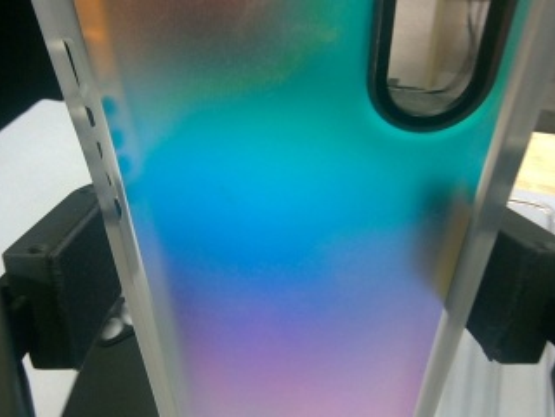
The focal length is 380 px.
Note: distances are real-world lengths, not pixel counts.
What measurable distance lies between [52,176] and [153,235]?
0.447 metres

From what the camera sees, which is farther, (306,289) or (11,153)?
(11,153)

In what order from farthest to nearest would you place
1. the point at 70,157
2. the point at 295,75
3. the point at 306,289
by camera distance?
the point at 70,157 → the point at 306,289 → the point at 295,75

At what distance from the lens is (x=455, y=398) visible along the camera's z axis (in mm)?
228

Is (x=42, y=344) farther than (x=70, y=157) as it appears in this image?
No

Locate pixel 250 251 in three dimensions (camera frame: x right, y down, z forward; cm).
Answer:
(-0.5, 0.8, 7.0)

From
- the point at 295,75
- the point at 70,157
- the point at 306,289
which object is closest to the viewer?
the point at 295,75

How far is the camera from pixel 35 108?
21.76 inches

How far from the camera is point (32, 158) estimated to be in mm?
466

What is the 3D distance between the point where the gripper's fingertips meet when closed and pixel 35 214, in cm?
38.8

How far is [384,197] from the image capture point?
0.211 feet

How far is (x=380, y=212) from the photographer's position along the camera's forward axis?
0.066 metres

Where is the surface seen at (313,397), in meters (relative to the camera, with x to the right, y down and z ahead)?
(0.008, 0.045, 0.091)

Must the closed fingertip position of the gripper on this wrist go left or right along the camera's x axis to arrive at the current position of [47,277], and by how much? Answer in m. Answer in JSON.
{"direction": "left", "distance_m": 0.040}

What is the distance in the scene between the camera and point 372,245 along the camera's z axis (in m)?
0.069

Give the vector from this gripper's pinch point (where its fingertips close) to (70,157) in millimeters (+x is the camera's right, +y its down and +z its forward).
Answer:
(-261, -71, 341)

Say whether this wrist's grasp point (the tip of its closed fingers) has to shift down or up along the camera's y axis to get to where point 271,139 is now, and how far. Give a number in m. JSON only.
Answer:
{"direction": "up", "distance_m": 0.017}

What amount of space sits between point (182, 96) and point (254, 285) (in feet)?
0.125

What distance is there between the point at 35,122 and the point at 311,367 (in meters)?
0.596

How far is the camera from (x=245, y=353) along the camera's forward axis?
0.084m

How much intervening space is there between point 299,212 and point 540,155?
0.385 meters

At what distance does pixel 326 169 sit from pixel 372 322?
0.036 m

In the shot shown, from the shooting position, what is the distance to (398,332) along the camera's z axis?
8.1 cm

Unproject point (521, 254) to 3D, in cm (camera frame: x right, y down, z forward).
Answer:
(4.6, 0.9, 7.5)

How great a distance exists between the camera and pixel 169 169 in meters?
0.061

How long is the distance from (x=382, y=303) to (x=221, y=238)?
0.035 m

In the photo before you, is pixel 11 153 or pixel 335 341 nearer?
pixel 335 341
